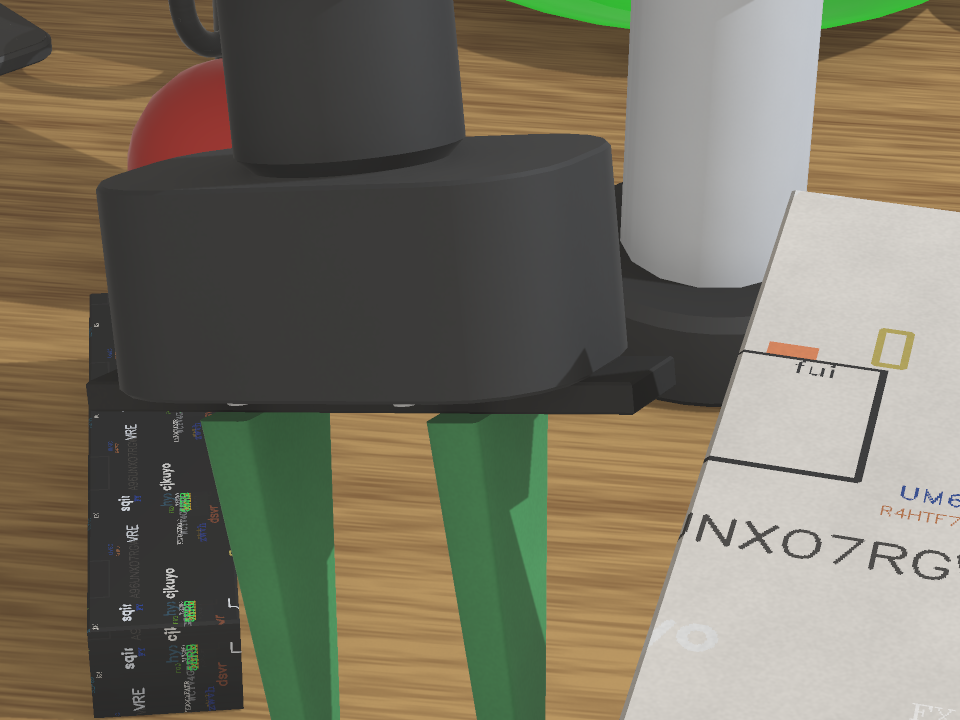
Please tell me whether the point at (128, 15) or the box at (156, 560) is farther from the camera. The point at (128, 15).
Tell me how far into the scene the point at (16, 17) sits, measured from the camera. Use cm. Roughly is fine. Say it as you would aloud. One hundred fourteen centimetres.
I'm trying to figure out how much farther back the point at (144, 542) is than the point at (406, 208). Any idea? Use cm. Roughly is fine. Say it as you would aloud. Thirty-two centimetres.
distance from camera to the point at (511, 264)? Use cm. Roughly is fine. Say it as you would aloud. Forty-nine centimetres.
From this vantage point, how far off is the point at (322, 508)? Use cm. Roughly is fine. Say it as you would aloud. Fifty-six centimetres.
